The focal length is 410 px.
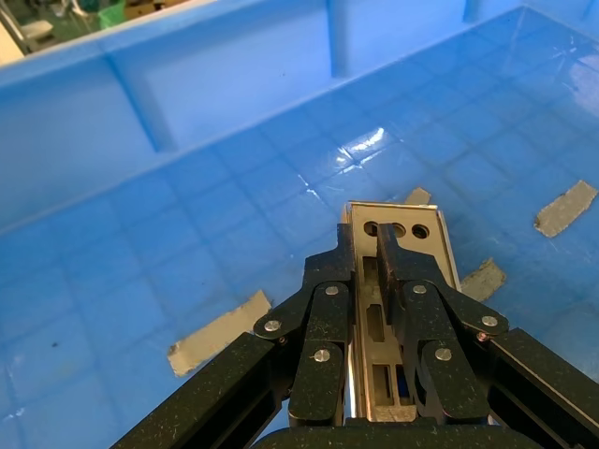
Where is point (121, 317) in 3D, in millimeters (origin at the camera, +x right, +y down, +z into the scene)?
(-74, 39, 177)

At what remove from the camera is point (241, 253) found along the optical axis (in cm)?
18.9

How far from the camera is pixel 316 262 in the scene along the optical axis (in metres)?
0.140

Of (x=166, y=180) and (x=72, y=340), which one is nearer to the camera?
(x=72, y=340)

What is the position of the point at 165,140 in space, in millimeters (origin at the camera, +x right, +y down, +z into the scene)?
(-68, -43, 217)

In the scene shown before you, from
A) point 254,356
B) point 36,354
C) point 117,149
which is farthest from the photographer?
point 117,149

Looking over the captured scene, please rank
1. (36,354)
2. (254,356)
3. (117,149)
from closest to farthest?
(254,356), (36,354), (117,149)

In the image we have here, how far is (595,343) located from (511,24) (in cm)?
22.6

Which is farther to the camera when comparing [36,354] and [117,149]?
[117,149]

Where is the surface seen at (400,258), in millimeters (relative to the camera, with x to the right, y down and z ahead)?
(35, 12, 137)

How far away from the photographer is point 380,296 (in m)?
0.152

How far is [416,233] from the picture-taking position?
177mm

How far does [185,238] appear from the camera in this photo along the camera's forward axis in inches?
7.74

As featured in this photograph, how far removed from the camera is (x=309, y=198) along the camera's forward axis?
0.203 meters

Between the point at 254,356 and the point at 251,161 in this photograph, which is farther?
the point at 251,161

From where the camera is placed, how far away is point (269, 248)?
189 millimetres

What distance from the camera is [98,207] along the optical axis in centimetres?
21.3

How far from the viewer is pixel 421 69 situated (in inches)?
9.94

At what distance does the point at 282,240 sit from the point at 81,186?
105mm

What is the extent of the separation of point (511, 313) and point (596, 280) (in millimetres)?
42

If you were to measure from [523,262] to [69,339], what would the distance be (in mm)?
194

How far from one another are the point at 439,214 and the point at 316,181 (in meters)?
0.065

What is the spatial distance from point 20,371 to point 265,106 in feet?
0.549
